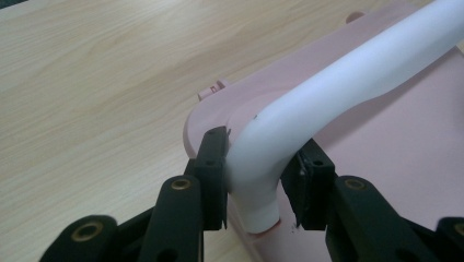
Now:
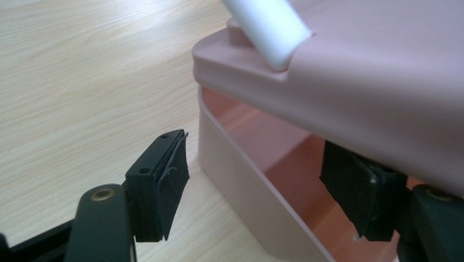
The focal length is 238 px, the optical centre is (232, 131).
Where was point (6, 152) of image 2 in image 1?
[23, 171]
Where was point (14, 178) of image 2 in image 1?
[33, 197]
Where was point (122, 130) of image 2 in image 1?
[127, 148]
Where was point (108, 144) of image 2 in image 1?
[115, 163]
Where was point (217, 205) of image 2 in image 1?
hidden
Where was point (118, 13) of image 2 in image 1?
[120, 17]
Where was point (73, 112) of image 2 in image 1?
[81, 131]
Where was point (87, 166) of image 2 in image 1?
[95, 185]
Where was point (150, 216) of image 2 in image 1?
on the gripper
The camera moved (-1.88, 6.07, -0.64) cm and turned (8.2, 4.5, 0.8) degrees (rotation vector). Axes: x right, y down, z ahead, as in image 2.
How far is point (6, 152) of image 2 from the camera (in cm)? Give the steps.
Match in image 1: (23, 171)
Lens distortion: small
Corrected for the turn = (23, 171) rotated by (-8.2, -4.5, -0.8) degrees = (-21, 215)
Parallax in y = 215 - 152 = 63 px
Pixels from centre = 215 - 131 = 84 px
Depth = (focal length * move down - pixels from centre * move ahead) / parallax = (238 * 6.07 - 84 * (-0.64)) / 63 = (1444.66 - (-53.76)) / 63 = 1498.42 / 63 = 23.8 cm
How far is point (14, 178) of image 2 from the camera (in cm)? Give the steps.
Match in image 1: (33, 197)
Lens distortion: small
Corrected for the turn = (33, 197) rotated by (-8.2, -4.5, -0.8) degrees = (-13, 246)
Parallax in y = 246 - 178 = 68 px
Pixels from centre = 246 - 131 = 115 px
Depth = (focal length * move down - pixels from centre * move ahead) / parallax = (238 * 6.07 - 115 * (-0.64)) / 68 = (1444.66 - (-73.6)) / 68 = 1518.26 / 68 = 22.3 cm
